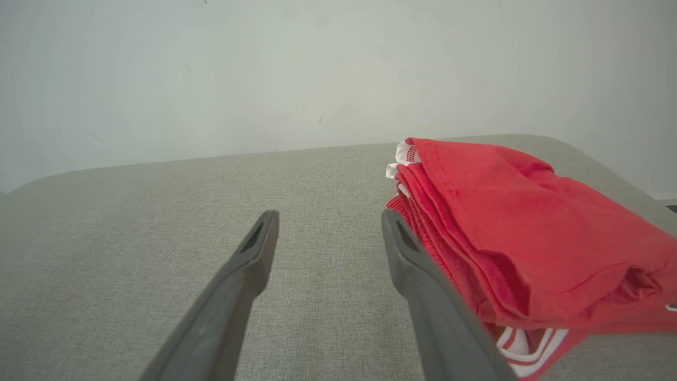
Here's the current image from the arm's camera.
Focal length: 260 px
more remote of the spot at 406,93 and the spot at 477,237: the spot at 406,93
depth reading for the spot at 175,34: 19.1 inches
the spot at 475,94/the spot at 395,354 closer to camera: the spot at 395,354
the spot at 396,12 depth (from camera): 17.8 inches
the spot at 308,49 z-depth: 19.3 inches
